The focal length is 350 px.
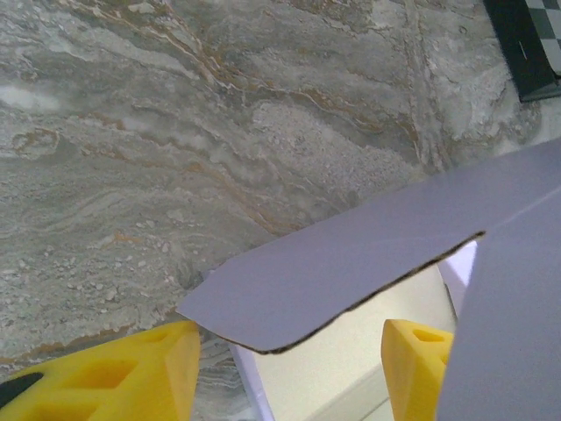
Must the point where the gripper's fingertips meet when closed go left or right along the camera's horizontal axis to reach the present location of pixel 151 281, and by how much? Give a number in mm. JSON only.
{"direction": "left", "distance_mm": 79}

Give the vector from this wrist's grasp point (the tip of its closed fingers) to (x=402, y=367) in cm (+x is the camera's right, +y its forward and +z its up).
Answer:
(2.6, -1.5, -0.1)

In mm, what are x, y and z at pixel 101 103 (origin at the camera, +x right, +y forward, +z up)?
(-111, 207, 65)

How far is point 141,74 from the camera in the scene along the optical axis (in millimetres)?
221

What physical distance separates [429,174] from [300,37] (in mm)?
171

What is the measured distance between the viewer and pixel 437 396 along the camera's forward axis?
0.198ft

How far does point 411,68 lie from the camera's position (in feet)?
1.125

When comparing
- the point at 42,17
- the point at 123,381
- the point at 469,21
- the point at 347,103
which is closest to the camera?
the point at 123,381

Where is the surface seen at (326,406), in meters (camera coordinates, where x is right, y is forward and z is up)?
(0.028, 0.232, -0.133)

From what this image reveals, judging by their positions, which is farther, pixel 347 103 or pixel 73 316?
pixel 347 103

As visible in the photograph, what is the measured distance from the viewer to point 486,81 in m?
0.398

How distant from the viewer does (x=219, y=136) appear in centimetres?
23.7

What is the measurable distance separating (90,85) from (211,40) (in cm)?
9.1

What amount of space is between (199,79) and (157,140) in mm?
56

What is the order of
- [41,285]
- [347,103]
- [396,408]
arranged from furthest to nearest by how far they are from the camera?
[347,103], [41,285], [396,408]

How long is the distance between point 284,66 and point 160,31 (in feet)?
0.308

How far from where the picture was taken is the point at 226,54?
0.252 m

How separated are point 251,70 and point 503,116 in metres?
0.317

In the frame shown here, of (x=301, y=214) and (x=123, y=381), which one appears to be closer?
(x=123, y=381)

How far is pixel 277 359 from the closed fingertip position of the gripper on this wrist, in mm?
145

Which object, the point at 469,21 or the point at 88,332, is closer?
the point at 88,332

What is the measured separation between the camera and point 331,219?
0.827ft

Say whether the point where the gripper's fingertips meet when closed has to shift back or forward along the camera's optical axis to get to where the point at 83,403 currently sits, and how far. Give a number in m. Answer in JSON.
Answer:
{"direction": "back", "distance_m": 0.035}

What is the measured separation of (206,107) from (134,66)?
5.1cm

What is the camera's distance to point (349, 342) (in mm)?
249

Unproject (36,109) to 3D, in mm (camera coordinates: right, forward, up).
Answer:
(-140, 191, 57)

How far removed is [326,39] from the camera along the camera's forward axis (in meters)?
0.299
